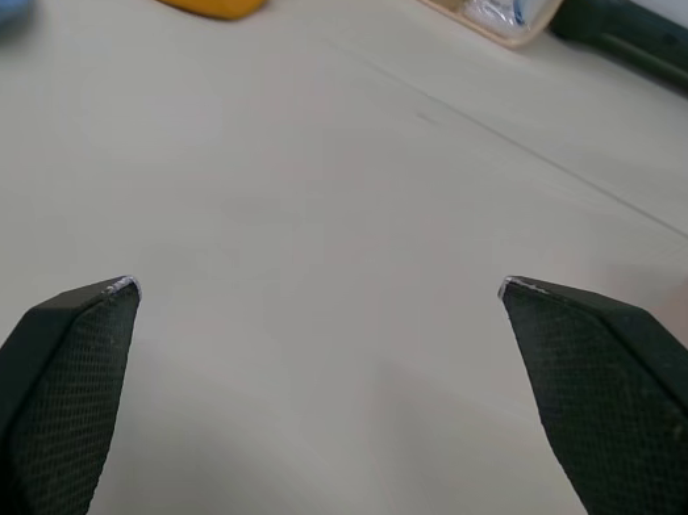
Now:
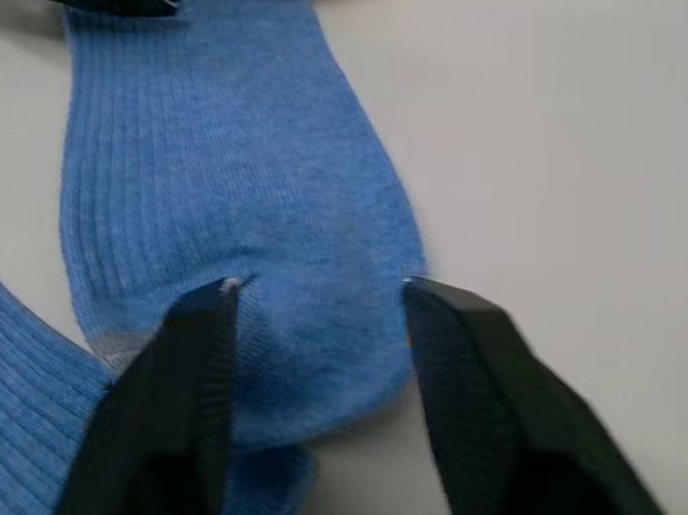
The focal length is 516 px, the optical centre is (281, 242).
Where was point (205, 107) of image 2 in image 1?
out of view
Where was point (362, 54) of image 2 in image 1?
[0, 103]
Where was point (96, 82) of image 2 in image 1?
out of view
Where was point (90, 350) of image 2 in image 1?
out of view
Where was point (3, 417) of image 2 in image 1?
out of view
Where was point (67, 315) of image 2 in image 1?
out of view
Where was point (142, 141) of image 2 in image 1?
out of view
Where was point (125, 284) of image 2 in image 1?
out of view
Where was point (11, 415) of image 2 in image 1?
out of view
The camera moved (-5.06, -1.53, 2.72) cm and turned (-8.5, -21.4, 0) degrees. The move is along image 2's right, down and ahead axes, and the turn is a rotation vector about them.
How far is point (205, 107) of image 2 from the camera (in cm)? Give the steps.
Same point in image 1: out of view, so can't triangulate
Depth ≈ 13.9 cm
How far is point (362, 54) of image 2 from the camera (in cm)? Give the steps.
Same point in image 1: (0, 103)
Lens distortion: small
Corrected for the turn = (0, 103) rotated by (8.5, 21.4, 0) degrees = (209, 38)
Disparity in x = 209 - 362 = -153 px
Pixels from centre = 209 - 281 = -72 px
Depth = (focal length × move right - pixels from centre × move ahead) / disparity = (516 × (-5.06) - (-72) × 2.72) / (-153) = (-2610.96 - (-195.84)) / (-153) = -2415.12 / (-153) = 15.8 cm
